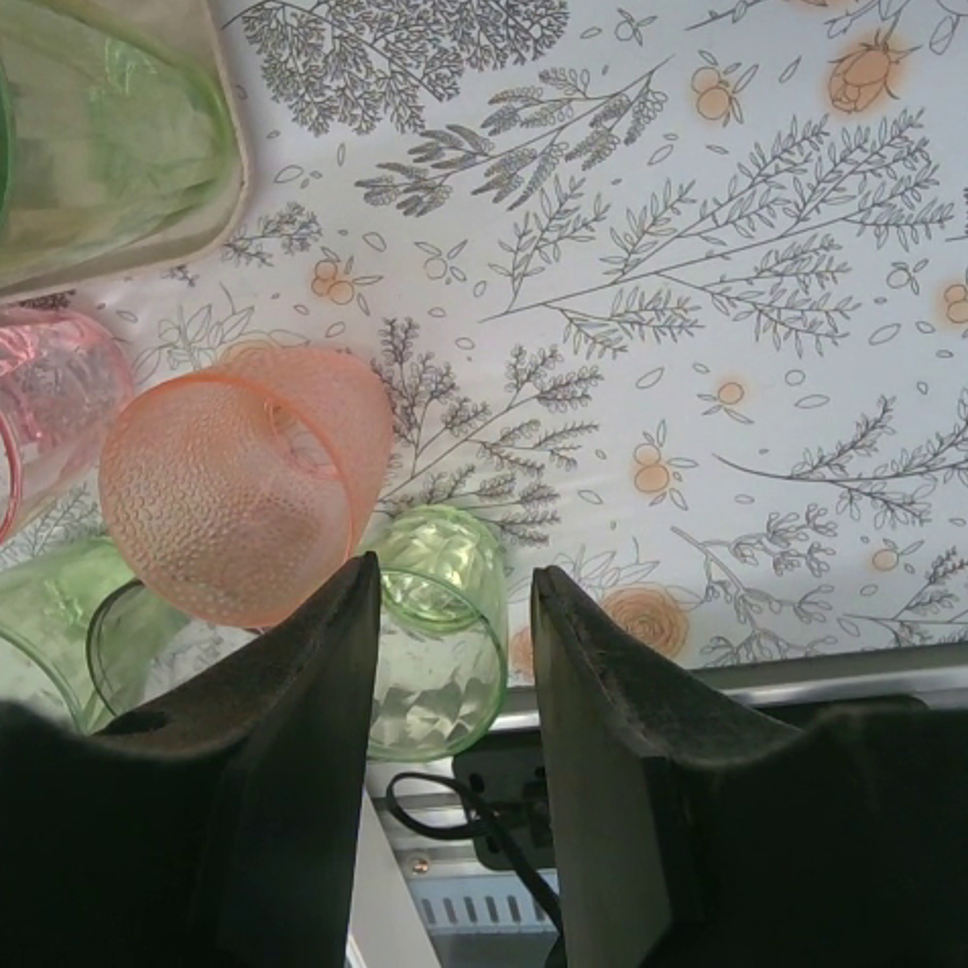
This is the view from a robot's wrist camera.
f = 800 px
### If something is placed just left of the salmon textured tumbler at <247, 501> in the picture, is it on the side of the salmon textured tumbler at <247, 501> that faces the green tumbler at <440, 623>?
no

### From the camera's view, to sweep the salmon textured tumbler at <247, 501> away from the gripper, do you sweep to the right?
no

